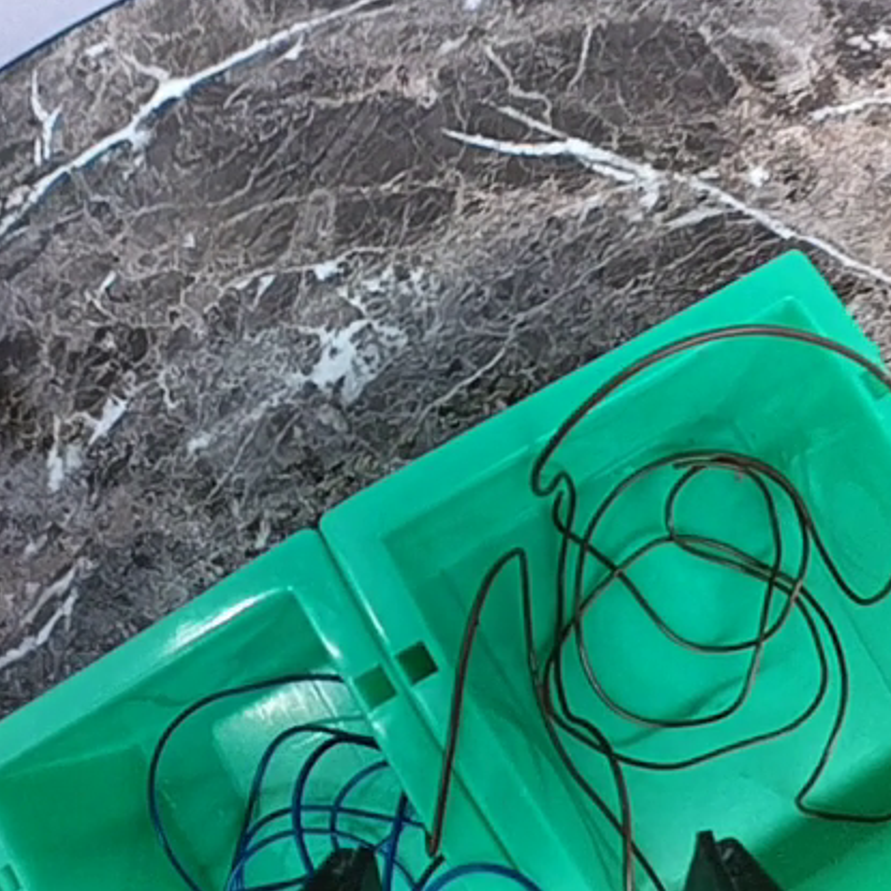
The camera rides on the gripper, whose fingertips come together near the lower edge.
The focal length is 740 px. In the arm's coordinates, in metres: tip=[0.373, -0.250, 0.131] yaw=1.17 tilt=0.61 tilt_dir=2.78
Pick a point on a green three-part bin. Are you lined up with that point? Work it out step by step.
Green three-part bin: at (13, 879)
Going straight down, the gripper lands at: (540, 814)
Error right in the picture ≈ -0.129 m
Error up in the picture ≈ -0.031 m
Picture right, in the arm's axes = (cos(yaw), sin(yaw)) = (cos(1.17), sin(1.17)) = (0.390, 0.921)
Picture up, in the arm's axes = (-sin(yaw), cos(yaw)) = (-0.921, 0.390)
Move = error right × picture right + error up × picture up = -0.129 × (0.390, 0.921) + (-0.031) × (-0.921, 0.390) = (-0.022, -0.131) m
Goal = tip + move = (0.373, -0.250) + (-0.022, -0.131) = (0.351, -0.381) m
Length of the move = √((-0.022)² + (-0.131)²) = 0.133 m
Lined up (within 0.02 m)? 0.133 ≥ 0.02, so no
